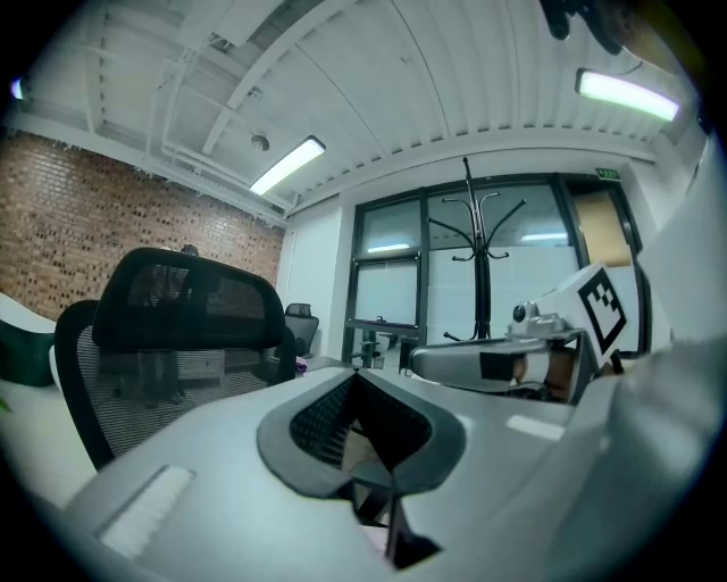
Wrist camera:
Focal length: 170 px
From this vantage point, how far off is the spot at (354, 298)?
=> The depth is 220.3 cm.
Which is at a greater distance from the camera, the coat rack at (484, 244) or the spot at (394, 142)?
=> Looks like the spot at (394, 142).
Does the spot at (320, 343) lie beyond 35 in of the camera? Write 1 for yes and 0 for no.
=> 1
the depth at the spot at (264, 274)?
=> Its depth is about 259.1 cm.
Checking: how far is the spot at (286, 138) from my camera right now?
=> It's about 148.1 cm away.
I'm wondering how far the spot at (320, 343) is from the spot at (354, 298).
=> About 70.9 cm apart.
